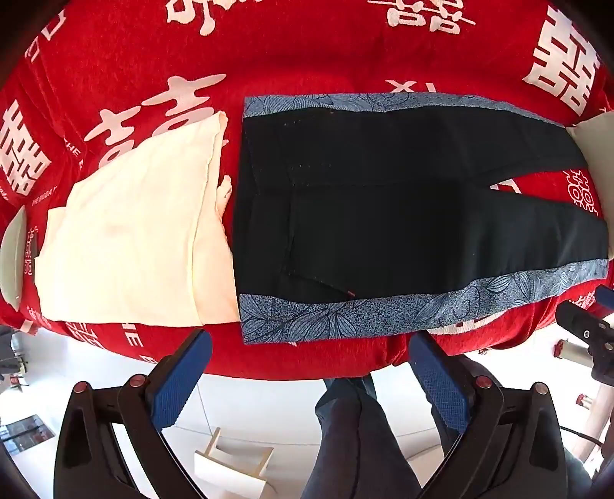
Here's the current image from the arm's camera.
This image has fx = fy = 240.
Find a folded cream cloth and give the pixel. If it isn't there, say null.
(134, 238)
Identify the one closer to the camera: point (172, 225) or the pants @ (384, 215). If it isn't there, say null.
The pants @ (384, 215).
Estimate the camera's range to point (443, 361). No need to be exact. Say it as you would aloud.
Eight centimetres.
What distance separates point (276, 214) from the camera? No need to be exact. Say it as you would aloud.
Twenty-six centimetres.
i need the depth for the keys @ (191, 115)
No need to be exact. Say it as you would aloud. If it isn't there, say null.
null
